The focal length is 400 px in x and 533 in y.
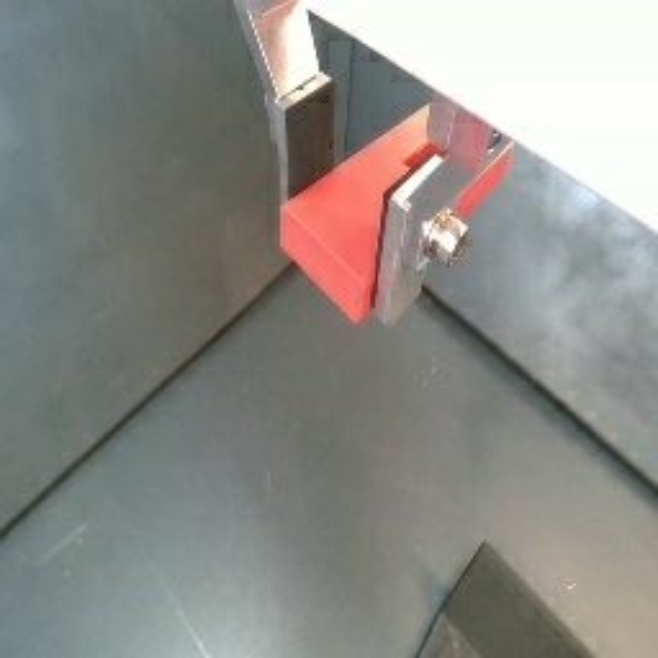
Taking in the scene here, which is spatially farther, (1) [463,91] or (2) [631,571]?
(2) [631,571]

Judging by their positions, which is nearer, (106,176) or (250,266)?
(106,176)

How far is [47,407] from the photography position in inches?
9.59

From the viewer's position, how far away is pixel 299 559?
24.3 centimetres

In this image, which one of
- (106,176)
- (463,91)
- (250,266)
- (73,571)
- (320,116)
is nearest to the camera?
(463,91)

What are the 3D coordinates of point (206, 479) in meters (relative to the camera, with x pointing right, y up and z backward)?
(-0.075, -0.072, -0.262)

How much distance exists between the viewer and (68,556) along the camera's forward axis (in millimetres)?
236

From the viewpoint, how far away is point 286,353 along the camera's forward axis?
310 mm

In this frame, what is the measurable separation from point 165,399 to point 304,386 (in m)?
0.10

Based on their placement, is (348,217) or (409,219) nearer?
(409,219)

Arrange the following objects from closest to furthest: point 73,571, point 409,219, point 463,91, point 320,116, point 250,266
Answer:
point 463,91 < point 409,219 < point 320,116 < point 73,571 < point 250,266

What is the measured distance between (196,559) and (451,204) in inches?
8.35

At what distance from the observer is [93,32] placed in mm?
248

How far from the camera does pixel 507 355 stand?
0.31 metres

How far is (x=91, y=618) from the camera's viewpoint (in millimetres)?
223

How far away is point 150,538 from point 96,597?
3.5cm

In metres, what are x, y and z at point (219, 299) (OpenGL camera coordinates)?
(-0.077, 0.018, -0.305)

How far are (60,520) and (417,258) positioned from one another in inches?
9.81

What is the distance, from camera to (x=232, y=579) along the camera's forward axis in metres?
0.24

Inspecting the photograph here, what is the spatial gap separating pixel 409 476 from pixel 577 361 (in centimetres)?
13.8

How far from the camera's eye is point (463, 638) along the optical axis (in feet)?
0.73

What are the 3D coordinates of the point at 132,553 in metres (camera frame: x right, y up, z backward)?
(-0.113, -0.100, -0.239)

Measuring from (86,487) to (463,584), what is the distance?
9.20 inches
